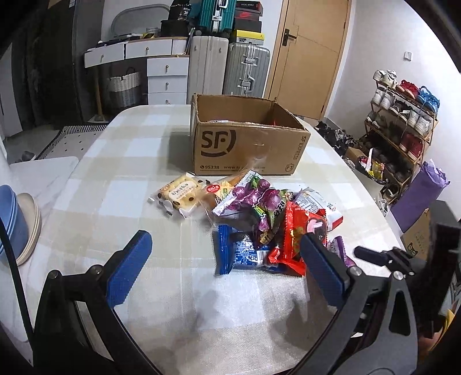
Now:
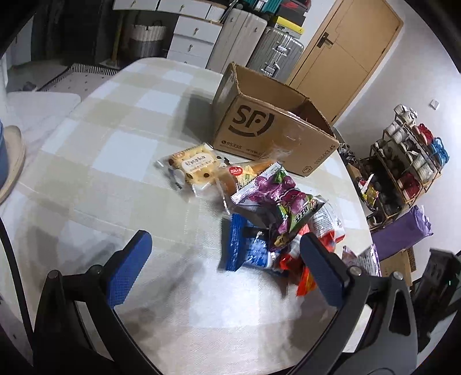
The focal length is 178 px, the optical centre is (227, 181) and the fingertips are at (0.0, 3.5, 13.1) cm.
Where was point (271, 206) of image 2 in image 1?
[249, 210]
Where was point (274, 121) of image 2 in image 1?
[237, 135]
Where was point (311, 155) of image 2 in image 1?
[287, 153]
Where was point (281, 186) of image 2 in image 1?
[257, 190]
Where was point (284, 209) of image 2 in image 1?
[260, 209]
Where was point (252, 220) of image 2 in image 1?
[237, 227]
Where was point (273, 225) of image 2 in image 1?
[255, 225]
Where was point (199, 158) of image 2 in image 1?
[182, 186]
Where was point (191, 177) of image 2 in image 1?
[178, 203]
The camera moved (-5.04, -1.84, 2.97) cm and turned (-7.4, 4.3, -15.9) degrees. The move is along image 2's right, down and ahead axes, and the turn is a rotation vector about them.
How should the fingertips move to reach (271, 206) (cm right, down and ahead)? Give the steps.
Match in image 1: (249, 210)
Lens distortion: small
With the camera's turn undone = (249, 210) rotated by (7.4, -4.3, 15.9) degrees = (230, 190)
Parallax in x = 230 − 271 = -41 px
Pixels from centre = 230 − 227 = 3 px
Depth = (focal length × move right − pixels from centre × move ahead) ÷ parallax = (178 × (-5.04) − 3 × 2.97) ÷ (-41) = (-897.12 − 8.91) ÷ (-41) = -906.03 ÷ (-41) = 22.1 cm
Right of the camera ≈ 5.6 cm
Down from the camera ≈ 3.3 cm
From the fingertips = (right, down, depth) − fingertips = (5.6, 3.3, 22.1) − (0.0, 3.5, 13.1) = (5.6, -0.2, 9.0) cm
Between the fingers? no
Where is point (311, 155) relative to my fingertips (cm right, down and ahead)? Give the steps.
Match in image 1: (287, 153)
Lens distortion: too large to triangulate
Depth by eye ≈ 30.4 cm
Right of the camera ≈ 15.6 cm
Down from the camera ≈ -4.7 cm
From the fingertips = (right, down, depth) − fingertips = (15.6, -4.7, 30.4) − (0.0, 3.5, 13.1) = (15.6, -8.2, 17.3) cm
Between the fingers? no
